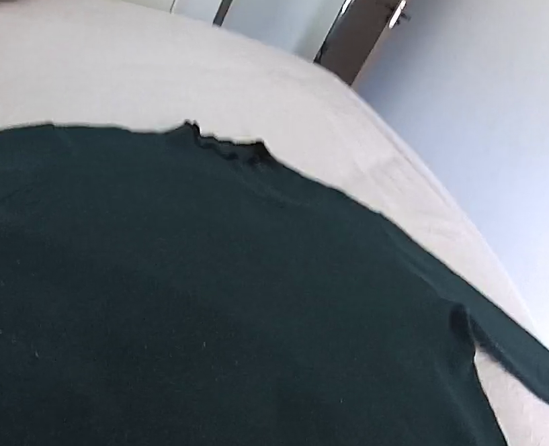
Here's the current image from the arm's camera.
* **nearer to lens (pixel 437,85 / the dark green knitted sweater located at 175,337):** the dark green knitted sweater located at 175,337
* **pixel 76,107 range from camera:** 45 centimeters
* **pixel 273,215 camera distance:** 40 centimeters
